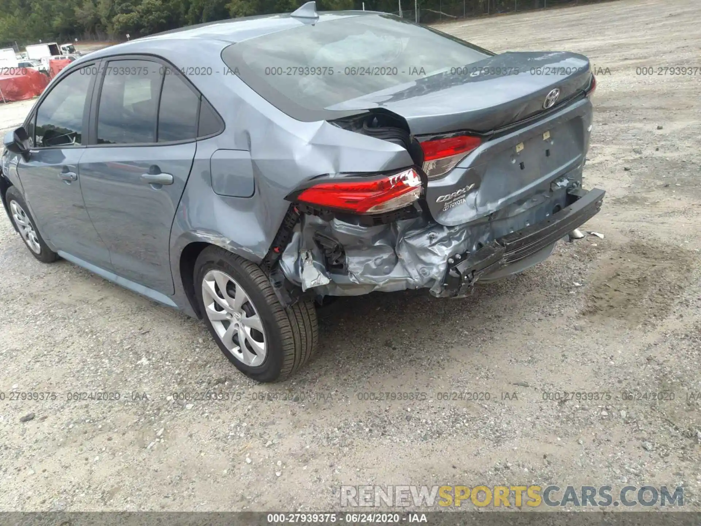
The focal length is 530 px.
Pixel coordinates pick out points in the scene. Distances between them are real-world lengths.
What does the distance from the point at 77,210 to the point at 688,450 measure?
3896 mm

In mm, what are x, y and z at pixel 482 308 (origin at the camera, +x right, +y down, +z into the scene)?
(843, 289, 3393)

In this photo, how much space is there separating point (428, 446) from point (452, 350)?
0.74 meters

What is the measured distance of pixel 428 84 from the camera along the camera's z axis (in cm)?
267

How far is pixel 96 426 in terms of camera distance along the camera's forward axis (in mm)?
2879

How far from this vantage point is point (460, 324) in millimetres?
3262

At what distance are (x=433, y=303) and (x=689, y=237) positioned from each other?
2001 mm

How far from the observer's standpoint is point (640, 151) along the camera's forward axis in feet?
18.6

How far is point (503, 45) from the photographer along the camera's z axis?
59.8 feet

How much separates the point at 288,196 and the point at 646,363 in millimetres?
2034

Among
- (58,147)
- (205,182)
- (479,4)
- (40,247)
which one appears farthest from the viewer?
(479,4)

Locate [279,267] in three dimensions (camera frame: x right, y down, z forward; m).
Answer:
(-0.35, 0.02, 2.59)

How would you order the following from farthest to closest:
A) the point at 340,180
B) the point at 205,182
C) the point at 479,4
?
the point at 479,4
the point at 205,182
the point at 340,180

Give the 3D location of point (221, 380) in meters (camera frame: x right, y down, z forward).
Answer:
(-0.76, 0.69, 3.12)

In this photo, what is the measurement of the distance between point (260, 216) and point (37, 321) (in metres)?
2.59

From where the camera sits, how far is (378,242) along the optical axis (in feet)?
7.67

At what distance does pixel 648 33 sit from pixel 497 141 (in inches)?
630

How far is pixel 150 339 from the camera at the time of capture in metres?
3.63

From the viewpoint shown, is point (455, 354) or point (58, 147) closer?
point (455, 354)

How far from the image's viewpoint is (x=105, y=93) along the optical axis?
3.39 m

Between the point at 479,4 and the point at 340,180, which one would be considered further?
the point at 479,4

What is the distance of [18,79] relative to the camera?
21.1 meters

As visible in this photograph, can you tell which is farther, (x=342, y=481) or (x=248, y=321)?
(x=248, y=321)
